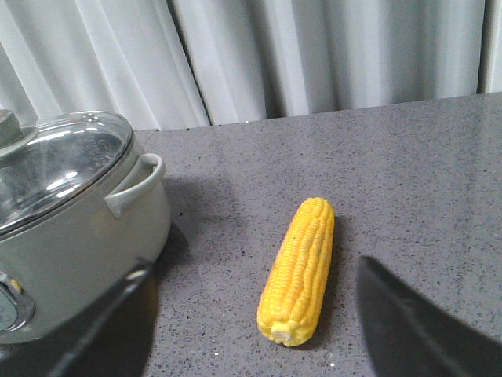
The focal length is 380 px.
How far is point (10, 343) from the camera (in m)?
0.364
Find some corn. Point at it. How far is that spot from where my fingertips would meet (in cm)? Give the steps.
Where the fingertips would meet: pixel (256, 284), depth ≈ 11.7 cm
Corn: pixel (290, 305), depth ≈ 29.5 cm
Ahead = object depth − fingertip depth = 29.5 − 11.7 = 17.8 cm
Right of the fingertips ≈ 2.7 cm
Down from the fingertips ≈ 6.4 cm
Total distance = √(ahead² + right² + down²) = √(17.8² + 2.7² + 6.4²) = 19.1 cm
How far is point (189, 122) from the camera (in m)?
0.725
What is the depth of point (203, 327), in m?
0.353
